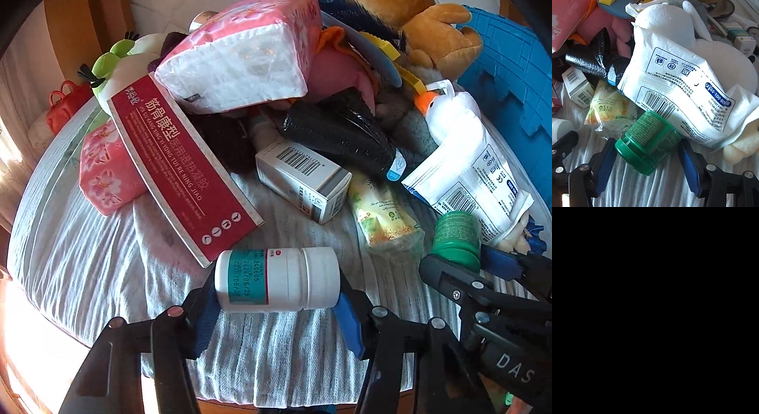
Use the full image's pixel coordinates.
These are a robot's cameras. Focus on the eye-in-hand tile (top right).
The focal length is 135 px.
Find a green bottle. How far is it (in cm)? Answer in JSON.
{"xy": [648, 142], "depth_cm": 9.2}
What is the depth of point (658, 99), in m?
0.102
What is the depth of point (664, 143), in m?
0.095
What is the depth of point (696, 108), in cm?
9.1
